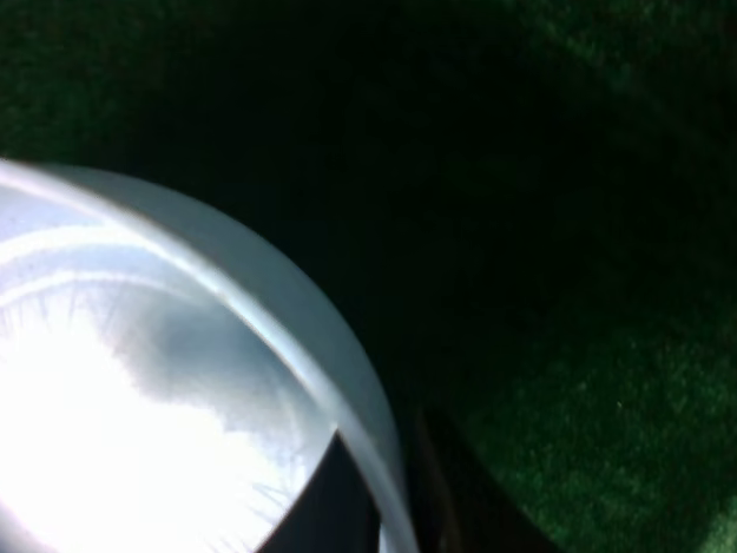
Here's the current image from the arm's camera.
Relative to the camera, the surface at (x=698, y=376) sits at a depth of 17.4 cm.
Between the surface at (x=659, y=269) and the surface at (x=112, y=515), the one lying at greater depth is the surface at (x=659, y=269).
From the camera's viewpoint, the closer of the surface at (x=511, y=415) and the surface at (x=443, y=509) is the surface at (x=443, y=509).
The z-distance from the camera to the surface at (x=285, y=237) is 16.9 cm.
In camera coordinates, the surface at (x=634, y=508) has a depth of 18.1 cm.
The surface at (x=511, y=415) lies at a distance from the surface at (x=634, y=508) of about 4.0 cm.
